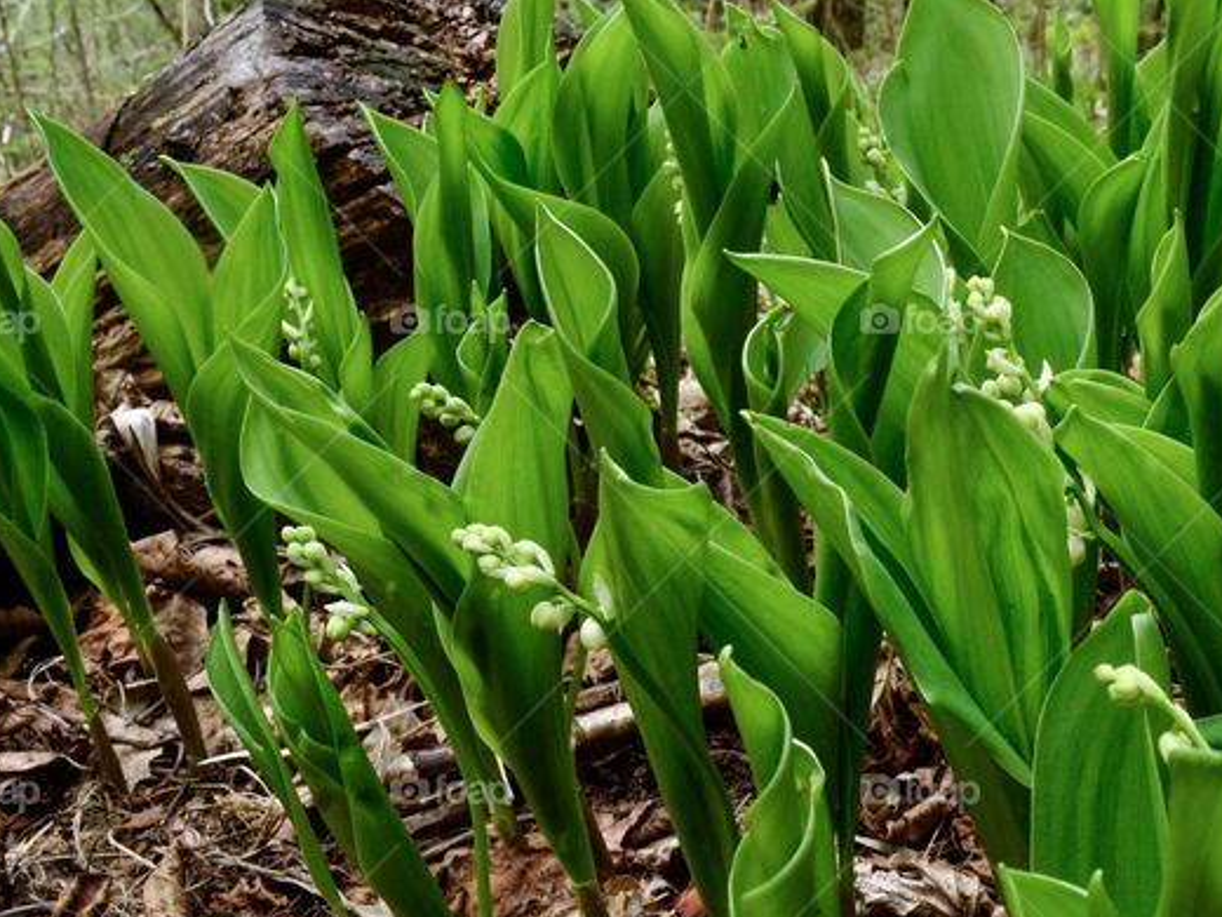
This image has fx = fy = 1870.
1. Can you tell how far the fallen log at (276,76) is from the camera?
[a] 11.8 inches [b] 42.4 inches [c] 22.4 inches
[b] 42.4 inches
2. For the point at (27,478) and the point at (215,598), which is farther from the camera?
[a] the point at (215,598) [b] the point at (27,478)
[a] the point at (215,598)
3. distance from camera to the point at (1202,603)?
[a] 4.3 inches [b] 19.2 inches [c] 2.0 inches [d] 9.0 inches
[b] 19.2 inches
